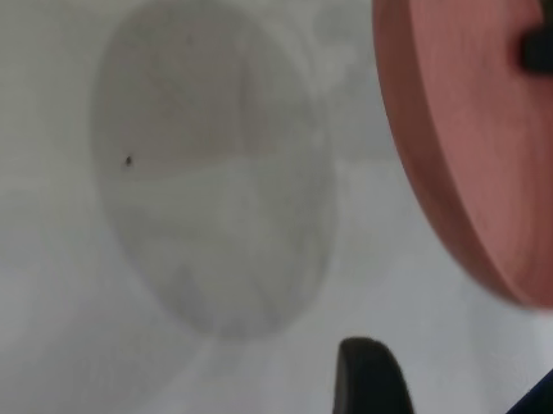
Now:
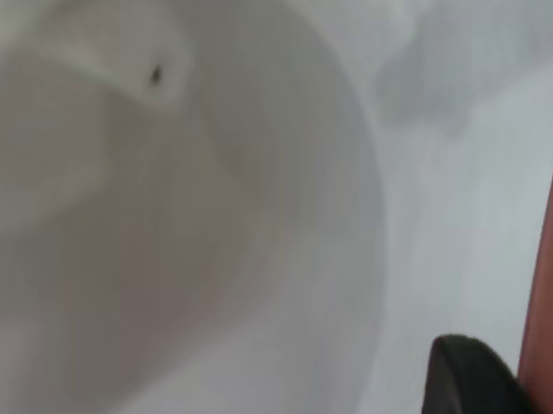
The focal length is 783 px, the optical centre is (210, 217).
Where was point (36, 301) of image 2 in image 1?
[64, 288]
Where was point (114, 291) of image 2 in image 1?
[109, 290]
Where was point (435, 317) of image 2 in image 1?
[324, 349]
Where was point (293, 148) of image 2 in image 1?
[219, 220]
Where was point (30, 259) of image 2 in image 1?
[61, 262]
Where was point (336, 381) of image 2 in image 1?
[255, 379]
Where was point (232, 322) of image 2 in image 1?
[183, 324]
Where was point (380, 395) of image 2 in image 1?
[287, 396]
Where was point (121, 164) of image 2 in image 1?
[114, 215]
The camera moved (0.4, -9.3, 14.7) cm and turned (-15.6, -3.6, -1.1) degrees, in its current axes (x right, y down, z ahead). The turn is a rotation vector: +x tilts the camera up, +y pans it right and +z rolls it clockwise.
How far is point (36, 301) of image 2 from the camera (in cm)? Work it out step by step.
Same point in image 1: (64, 288)
Lens distortion: small
Corrected for the turn = (64, 288) rotated by (15.6, 3.6, 1.1) degrees = (114, 71)
Parallax in y = 71 − 301 = -230 px
Pixels from centre = 71 − 217 = -146 px
Depth = (focal length × move down − pixels from centre × move ahead) / parallax = (783 × (-9.3) − (-146) × 14.7) / (-230) = (-7281.9 − (-2146.2)) / (-230) = -5135.7 / (-230) = 22.3 cm
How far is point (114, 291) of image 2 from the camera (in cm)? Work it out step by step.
Same point in image 1: (109, 290)
Lens distortion: small
Corrected for the turn = (109, 290) rotated by (15.6, 3.6, 1.1) degrees = (159, 74)
Parallax in y = 74 − 291 = -217 px
Pixels from centre = 74 − 217 = -143 px
Depth = (focal length × move down − pixels from centre × move ahead) / parallax = (783 × (-9.3) − (-143) × 14.7) / (-217) = (-7281.9 − (-2102.1)) / (-217) = -5179.8 / (-217) = 23.9 cm
